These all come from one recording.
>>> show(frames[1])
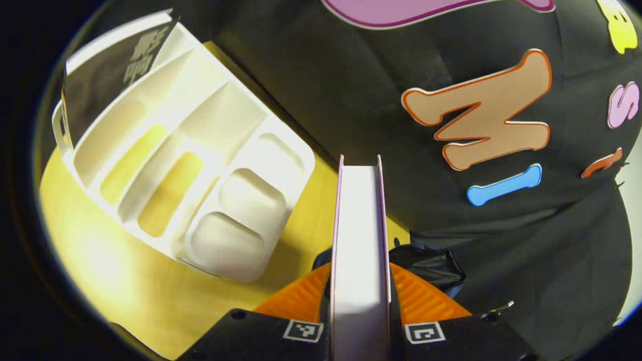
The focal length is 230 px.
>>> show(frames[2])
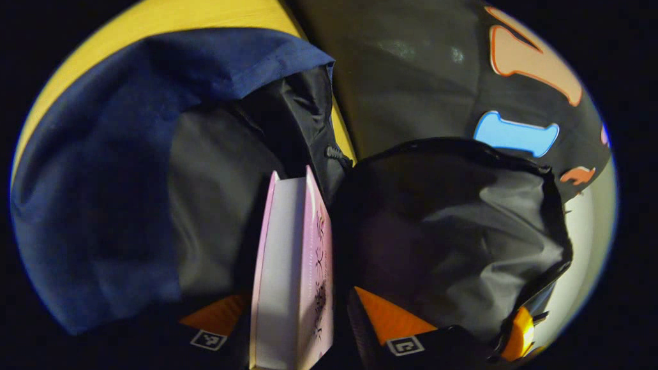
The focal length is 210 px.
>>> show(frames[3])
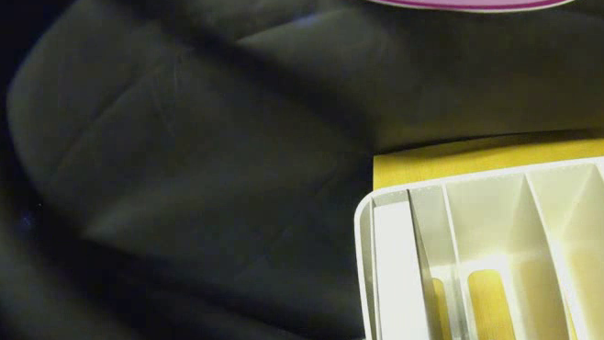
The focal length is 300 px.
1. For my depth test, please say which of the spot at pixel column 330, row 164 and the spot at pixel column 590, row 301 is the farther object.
Of the spot at pixel column 330, row 164 and the spot at pixel column 590, row 301, the one farther from the camera is the spot at pixel column 330, row 164.
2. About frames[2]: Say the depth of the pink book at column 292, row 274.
In camera coordinates, the pink book at column 292, row 274 has a depth of 9 centimeters.
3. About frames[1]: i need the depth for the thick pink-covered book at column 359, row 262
The estimated depth of the thick pink-covered book at column 359, row 262 from the camera is 12 centimeters.
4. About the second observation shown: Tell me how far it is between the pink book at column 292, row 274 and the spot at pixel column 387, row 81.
A string stretched from the pink book at column 292, row 274 to the spot at pixel column 387, row 81 would measure 41 centimeters.
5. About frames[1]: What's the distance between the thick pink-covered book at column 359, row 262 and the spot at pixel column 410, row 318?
Measured point to point, the thick pink-covered book at column 359, row 262 and the spot at pixel column 410, row 318 are 5 centimeters apart.
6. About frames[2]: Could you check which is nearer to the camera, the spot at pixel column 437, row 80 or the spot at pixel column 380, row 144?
Measured from the camera, the closer of the spot at pixel column 437, row 80 and the spot at pixel column 380, row 144 is the spot at pixel column 437, row 80.
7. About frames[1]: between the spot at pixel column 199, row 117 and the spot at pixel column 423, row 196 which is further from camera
Given the spot at pixel column 199, row 117 and the spot at pixel column 423, row 196, the farther one from the lens is the spot at pixel column 423, row 196.
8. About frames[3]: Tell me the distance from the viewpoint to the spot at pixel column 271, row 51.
The spot at pixel column 271, row 51 has a depth from the camera of 30 centimeters.
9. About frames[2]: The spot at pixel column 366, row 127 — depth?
The distance from the camera to the spot at pixel column 366, row 127 is 50 centimeters.
